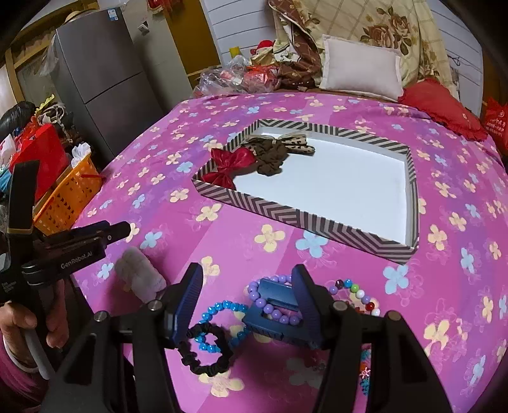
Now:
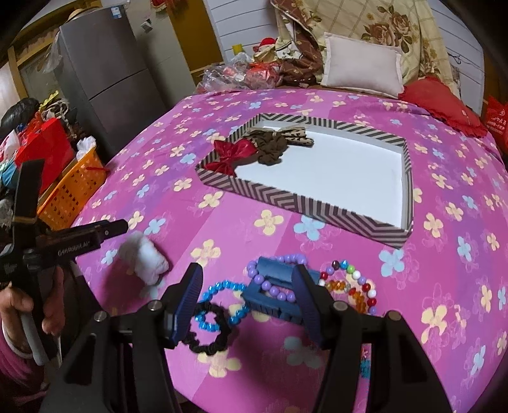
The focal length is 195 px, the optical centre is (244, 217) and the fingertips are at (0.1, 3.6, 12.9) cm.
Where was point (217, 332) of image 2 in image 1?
[218, 354]
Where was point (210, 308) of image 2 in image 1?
[210, 330]
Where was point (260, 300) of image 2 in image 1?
[263, 326]
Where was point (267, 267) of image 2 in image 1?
[269, 289]
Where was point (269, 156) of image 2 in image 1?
[269, 165]
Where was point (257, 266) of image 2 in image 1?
[259, 288]
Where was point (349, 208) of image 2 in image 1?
[354, 226]
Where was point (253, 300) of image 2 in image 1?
[254, 325]
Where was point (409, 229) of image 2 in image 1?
[414, 246]
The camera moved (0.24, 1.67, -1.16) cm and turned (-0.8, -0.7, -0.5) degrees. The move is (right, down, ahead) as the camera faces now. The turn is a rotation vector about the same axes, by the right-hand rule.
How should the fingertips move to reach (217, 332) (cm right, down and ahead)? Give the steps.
Same point in image 1: (218, 354)
Lens distortion: too large to triangulate
Depth ≈ 17.8 cm
Right of the camera ≈ -2.8 cm
Down from the camera ≈ 12.1 cm
Offset = (right, down, depth) - fingertips = (-2.8, 12.1, 17.8) - (0.1, 3.6, 12.9) = (-2.9, 8.5, 4.9) cm
Is that point where the fingertips would close? no
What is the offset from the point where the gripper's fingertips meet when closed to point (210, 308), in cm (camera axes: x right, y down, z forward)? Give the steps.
Same point in image 1: (210, 330)
Lens distortion: too large to triangulate
Depth ≈ 18.6 cm
Right of the camera ≈ -3.6 cm
Down from the camera ≈ 9.6 cm
Offset = (right, down, depth) - fingertips = (-3.6, 9.6, 18.6) - (0.1, 3.6, 12.9) = (-3.7, 6.0, 5.7) cm
Is that point where the fingertips would close? no
